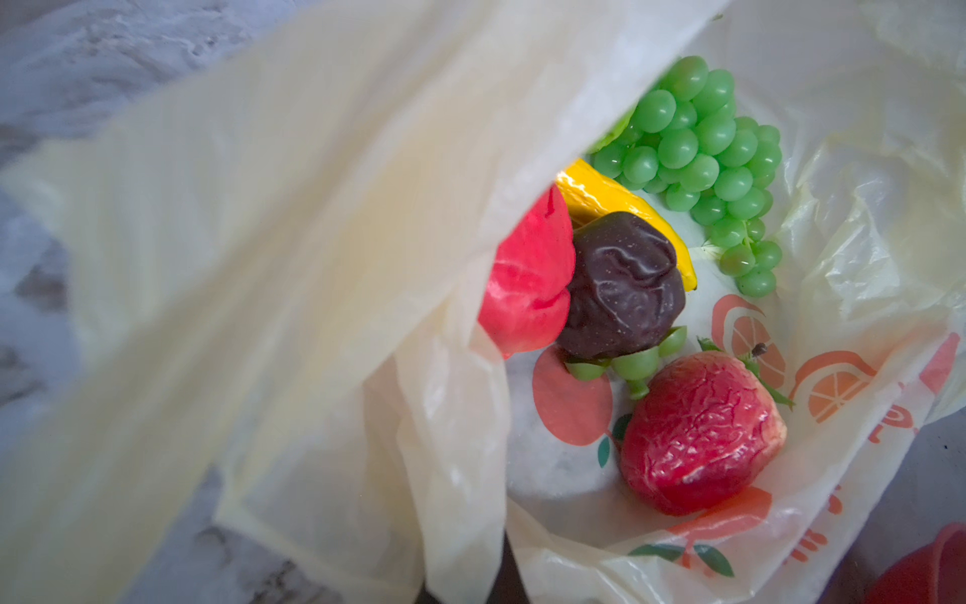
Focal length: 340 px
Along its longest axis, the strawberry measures 7 cm.
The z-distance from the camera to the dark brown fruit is 12 cm.
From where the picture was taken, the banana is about 15 cm away.
